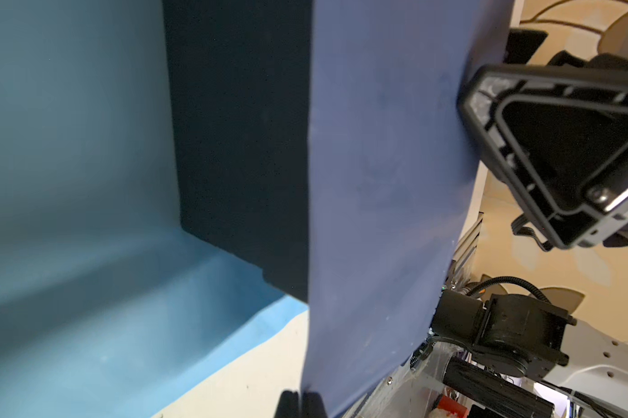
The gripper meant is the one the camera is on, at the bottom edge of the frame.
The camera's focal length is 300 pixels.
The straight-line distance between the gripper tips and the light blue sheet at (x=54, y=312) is 81 mm.
